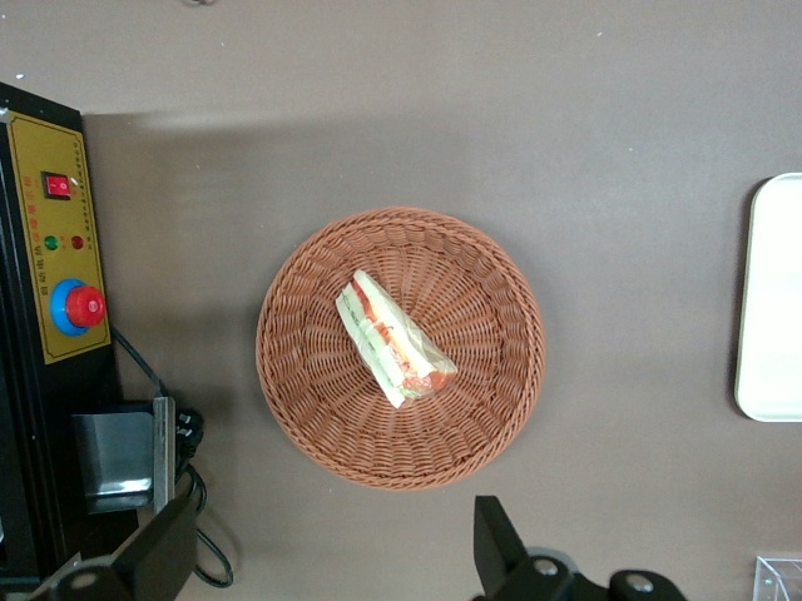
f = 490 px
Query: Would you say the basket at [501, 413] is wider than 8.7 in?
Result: yes
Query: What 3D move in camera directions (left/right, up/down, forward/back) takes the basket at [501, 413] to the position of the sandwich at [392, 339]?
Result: left 4.4 in, up 3.2 in and back 2.7 in
